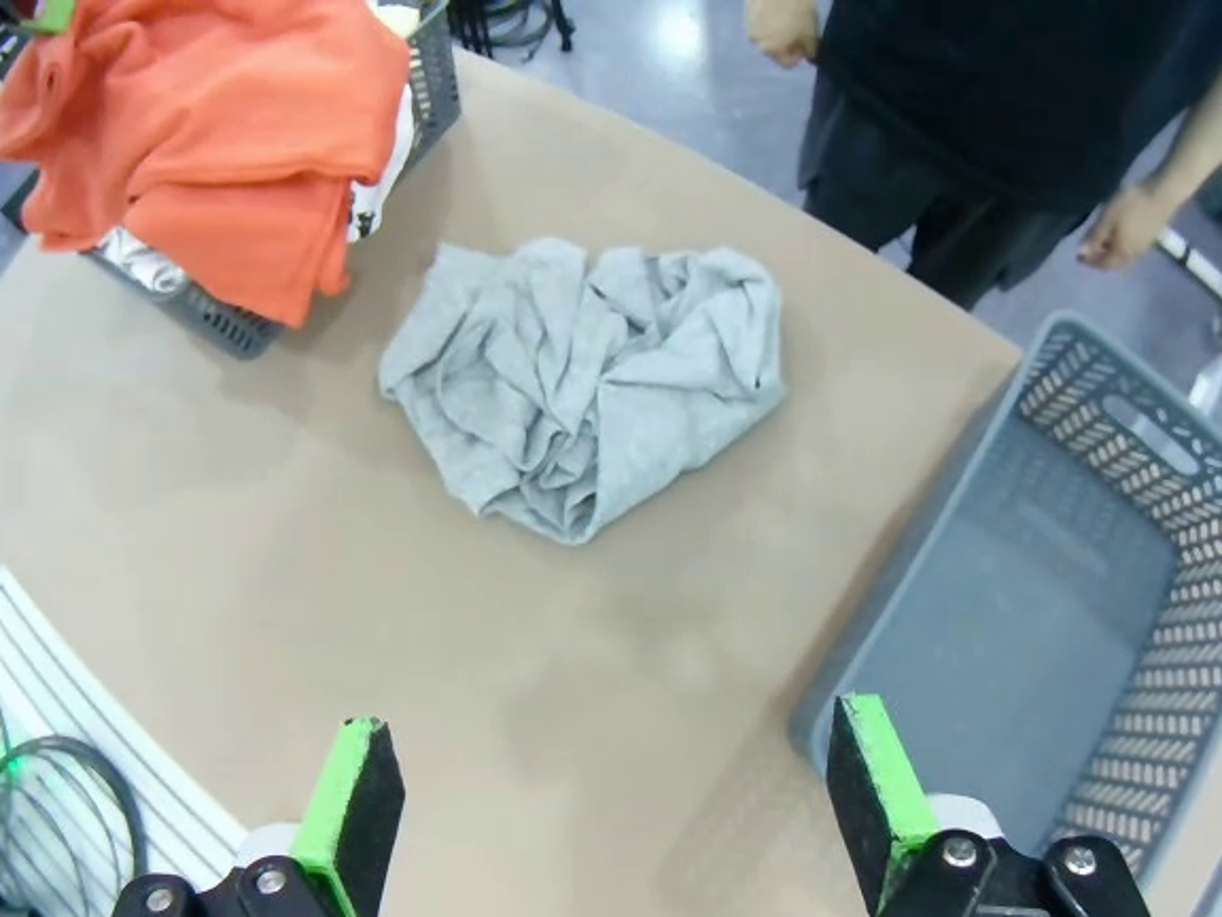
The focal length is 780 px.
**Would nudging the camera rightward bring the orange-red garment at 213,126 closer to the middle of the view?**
no

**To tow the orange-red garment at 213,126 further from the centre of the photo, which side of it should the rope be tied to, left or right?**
left

